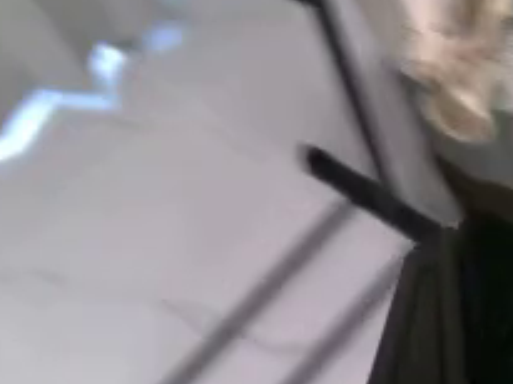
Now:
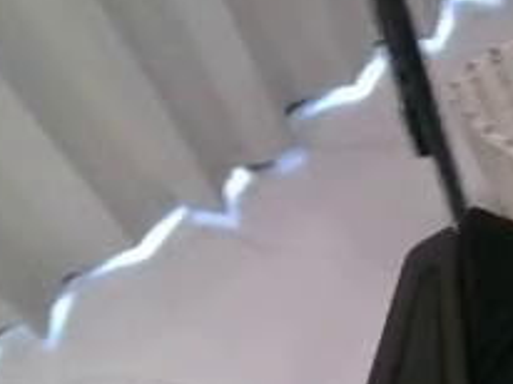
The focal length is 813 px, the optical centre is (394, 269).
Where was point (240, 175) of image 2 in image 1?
[111, 54]
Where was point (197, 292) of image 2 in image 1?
[75, 180]
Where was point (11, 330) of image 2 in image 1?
out of view
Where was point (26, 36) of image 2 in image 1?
out of view
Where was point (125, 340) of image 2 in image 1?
[0, 235]
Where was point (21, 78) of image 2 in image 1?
out of view
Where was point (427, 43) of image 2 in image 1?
out of view
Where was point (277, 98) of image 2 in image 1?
out of view
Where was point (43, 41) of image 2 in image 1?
out of view
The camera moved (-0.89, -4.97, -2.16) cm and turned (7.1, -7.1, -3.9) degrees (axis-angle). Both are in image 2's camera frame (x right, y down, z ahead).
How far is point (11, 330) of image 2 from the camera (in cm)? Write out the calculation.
Same point in image 1: out of view, so can't triangulate
Depth by eye ≈ 143.1 cm
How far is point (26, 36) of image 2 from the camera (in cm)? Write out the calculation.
Same point in image 1: out of view, so can't triangulate
Depth by eye ≈ 118.4 cm
